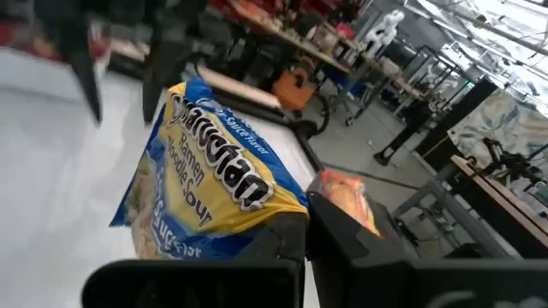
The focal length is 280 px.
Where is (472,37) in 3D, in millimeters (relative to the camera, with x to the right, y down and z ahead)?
(3343, -2011, 4654)

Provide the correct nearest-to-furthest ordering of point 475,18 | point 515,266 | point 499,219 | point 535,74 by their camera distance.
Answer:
point 515,266 < point 499,219 < point 535,74 < point 475,18

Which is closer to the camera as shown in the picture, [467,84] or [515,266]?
[515,266]

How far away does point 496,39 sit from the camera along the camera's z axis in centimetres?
446.1

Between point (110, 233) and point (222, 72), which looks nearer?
point (110, 233)

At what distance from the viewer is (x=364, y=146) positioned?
395.1 centimetres

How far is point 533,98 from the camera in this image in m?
3.94

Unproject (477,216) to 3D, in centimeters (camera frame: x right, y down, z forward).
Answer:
(175.0, 53.5, 237.5)

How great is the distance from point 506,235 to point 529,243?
5.87 inches

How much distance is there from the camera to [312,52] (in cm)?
322.2

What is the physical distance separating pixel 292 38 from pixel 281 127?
2.56m

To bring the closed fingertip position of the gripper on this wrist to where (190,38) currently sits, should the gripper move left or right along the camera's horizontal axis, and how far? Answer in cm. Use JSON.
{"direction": "left", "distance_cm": 8.5}

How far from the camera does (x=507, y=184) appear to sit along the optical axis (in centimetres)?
245.7

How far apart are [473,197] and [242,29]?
275.9cm

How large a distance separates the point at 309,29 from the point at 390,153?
6.536 ft

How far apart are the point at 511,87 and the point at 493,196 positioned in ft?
10.36

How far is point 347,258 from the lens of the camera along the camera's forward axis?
2.33 inches

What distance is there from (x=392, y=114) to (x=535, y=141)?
209.9cm

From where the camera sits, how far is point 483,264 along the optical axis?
3.5 centimetres

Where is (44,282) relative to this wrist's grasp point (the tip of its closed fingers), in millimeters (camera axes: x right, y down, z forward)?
(-218, 96, 137)

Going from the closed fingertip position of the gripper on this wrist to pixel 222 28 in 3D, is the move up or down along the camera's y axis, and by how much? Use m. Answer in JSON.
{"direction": "up", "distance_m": 0.136}

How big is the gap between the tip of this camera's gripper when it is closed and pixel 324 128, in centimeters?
335.2

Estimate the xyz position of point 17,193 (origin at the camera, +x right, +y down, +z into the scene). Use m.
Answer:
(-0.271, 0.040, 0.287)

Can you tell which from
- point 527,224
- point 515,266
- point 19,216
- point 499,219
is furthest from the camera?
point 499,219

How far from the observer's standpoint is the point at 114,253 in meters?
0.30

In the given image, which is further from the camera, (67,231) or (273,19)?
(273,19)

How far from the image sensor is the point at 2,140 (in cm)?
31.9
